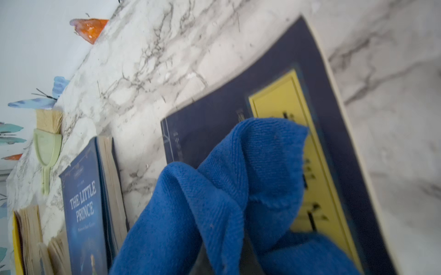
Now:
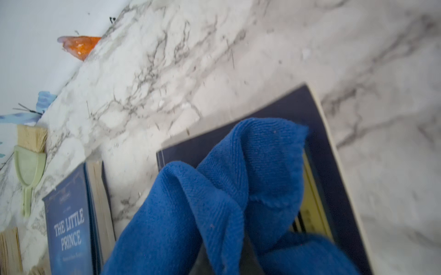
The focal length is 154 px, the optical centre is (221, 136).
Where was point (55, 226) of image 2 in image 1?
[71, 200]
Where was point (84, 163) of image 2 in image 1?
[95, 138]
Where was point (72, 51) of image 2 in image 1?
[83, 35]
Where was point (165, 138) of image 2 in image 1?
[171, 108]
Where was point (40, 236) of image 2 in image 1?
[58, 212]
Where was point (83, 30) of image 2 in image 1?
[93, 13]
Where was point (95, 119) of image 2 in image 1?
[105, 97]
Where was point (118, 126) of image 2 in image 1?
[126, 102]
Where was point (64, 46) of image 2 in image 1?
[76, 29]
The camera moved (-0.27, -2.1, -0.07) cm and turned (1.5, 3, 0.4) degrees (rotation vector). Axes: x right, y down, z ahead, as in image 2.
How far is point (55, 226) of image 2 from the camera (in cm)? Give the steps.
In image 1: (71, 200)
Lens distortion: small, but non-square pixels can throw off triangulation
Depth by eye ≈ 21.2 cm
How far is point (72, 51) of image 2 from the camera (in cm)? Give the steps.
In image 1: (83, 35)
Lens distortion: small, but non-square pixels can throw off triangulation
Depth by eye ≈ 24.5 cm
